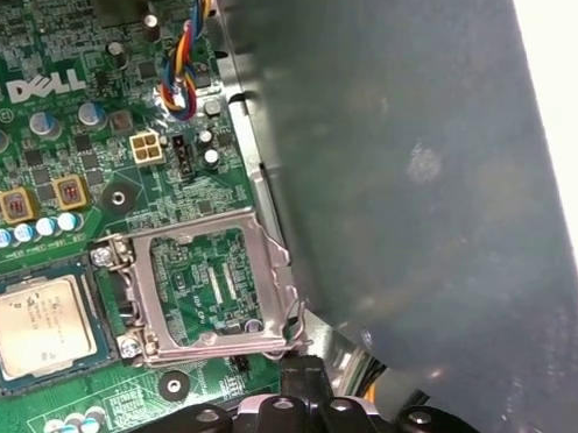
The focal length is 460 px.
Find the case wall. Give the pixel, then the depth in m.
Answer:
(422,171), 0.074 m

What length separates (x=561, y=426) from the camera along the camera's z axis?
0.057 meters

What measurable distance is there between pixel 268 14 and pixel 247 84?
50 millimetres

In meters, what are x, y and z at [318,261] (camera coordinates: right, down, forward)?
(0.009, 0.014, 0.149)

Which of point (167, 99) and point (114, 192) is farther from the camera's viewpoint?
point (114, 192)

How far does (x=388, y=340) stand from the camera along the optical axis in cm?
10.8

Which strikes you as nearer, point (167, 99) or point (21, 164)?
point (167, 99)

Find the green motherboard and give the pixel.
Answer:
(13, 162)

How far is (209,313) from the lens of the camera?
0.181m

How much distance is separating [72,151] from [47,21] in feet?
0.161

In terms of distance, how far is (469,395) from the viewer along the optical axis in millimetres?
78

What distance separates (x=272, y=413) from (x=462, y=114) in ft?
0.270

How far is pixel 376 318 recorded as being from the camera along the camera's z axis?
0.366 feet

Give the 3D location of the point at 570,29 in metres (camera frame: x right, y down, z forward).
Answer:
(0.029, -0.019, 0.049)

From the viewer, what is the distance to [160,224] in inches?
6.97

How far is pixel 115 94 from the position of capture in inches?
6.86

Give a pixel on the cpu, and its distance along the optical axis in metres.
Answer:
(37,319), 0.161 metres

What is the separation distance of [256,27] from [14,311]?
12.8cm

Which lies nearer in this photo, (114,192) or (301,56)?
(301,56)

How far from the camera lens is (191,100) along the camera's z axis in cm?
14.7
